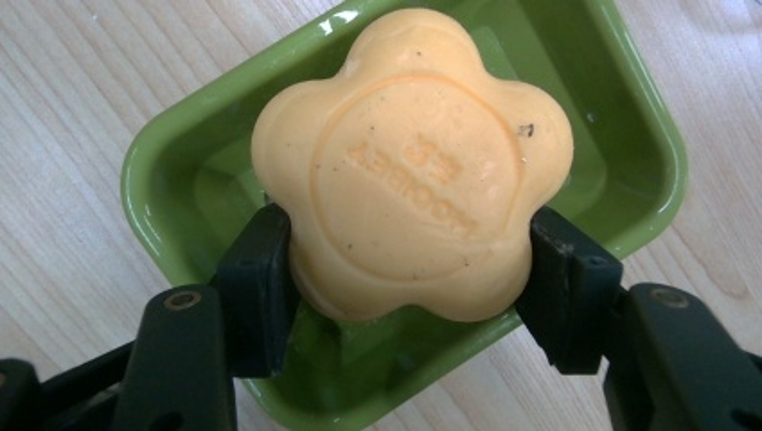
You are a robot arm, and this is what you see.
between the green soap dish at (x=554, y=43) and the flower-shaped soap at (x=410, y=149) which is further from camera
The green soap dish.
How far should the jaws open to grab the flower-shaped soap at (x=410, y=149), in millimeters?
57 mm.
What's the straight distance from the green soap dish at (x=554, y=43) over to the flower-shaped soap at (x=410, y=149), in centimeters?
6.4 cm.
